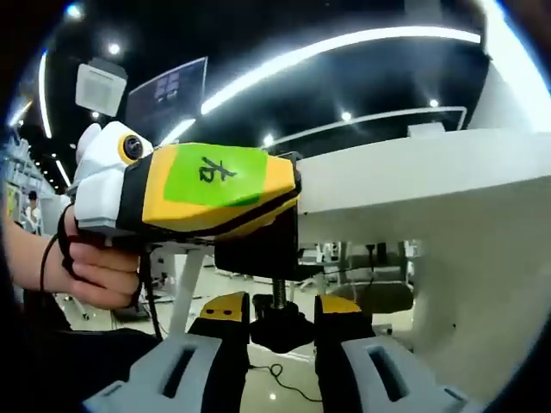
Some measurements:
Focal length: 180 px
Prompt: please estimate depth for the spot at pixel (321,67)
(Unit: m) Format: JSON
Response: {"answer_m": 1.93}

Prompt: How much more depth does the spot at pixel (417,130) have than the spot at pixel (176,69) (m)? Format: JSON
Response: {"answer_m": 1.74}

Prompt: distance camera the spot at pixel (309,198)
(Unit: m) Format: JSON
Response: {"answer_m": 0.07}

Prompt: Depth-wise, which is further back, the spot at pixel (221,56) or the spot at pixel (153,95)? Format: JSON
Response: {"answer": "spot at pixel (221,56)"}

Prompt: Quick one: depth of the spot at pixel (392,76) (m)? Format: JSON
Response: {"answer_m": 1.81}

